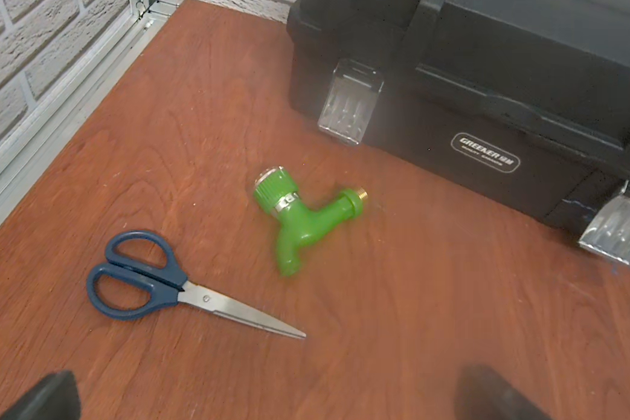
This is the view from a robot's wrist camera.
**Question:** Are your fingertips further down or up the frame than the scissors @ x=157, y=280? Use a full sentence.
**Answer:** The fingertips are further down in the frame.

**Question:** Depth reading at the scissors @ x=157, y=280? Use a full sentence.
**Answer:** The scissors @ x=157, y=280 appear at a camera distance of 31.0 centimeters.

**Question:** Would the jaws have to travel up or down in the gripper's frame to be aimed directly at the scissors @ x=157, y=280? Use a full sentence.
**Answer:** In the end effector's frame, pointing straight at the scissors @ x=157, y=280 requires the gripper to move down.

